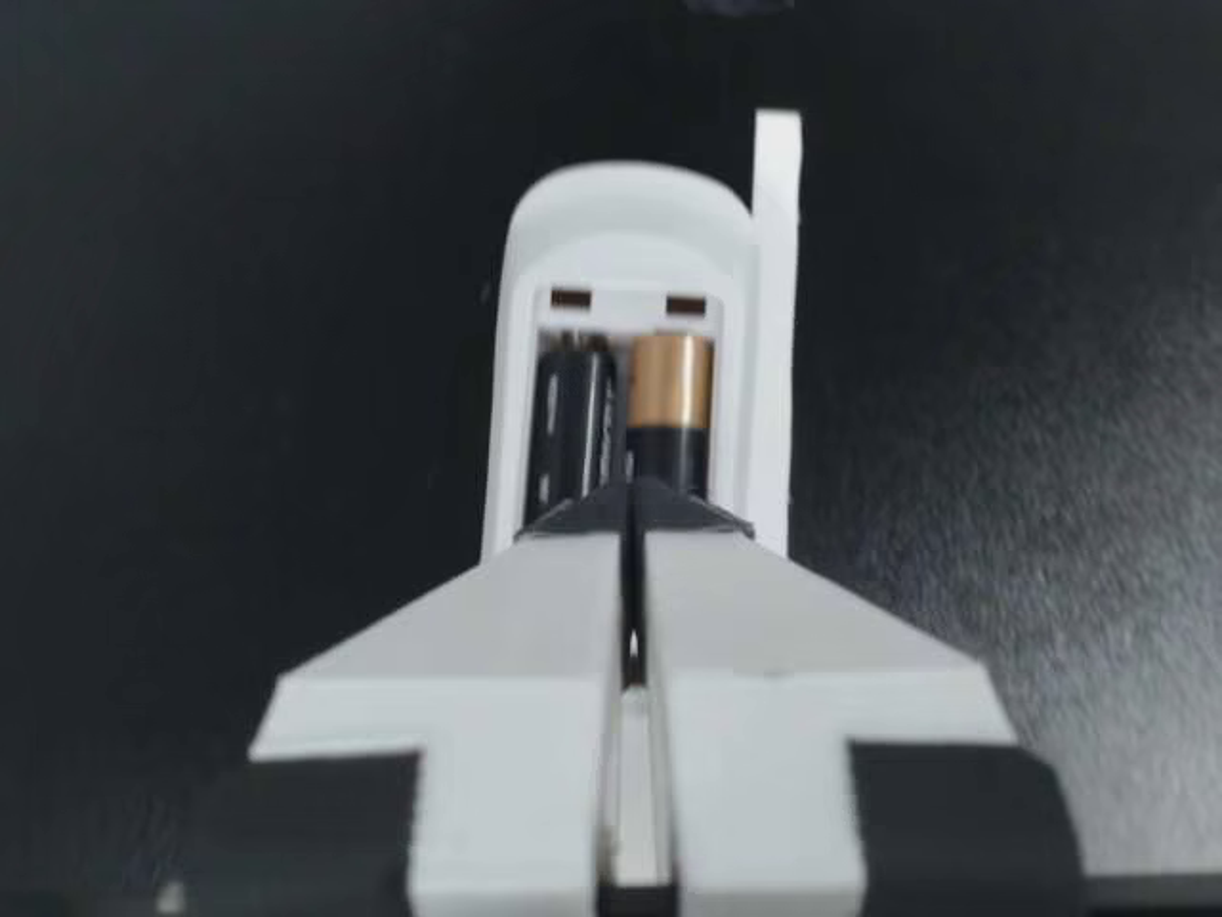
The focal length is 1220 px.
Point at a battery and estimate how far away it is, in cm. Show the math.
Location: (575, 373)
Opposite edges: (532, 427), (612, 433)
Apparent size = sqrt((612 - 532)**2 + (433 - 427)**2) = 80 px
True size ~ 1.3 cm
Distance from the camera = focal length * true size / apparent size = 1220 * 1.3 / 80 = 19.8 cm
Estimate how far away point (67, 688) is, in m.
0.215
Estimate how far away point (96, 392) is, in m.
0.226
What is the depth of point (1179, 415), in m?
0.227
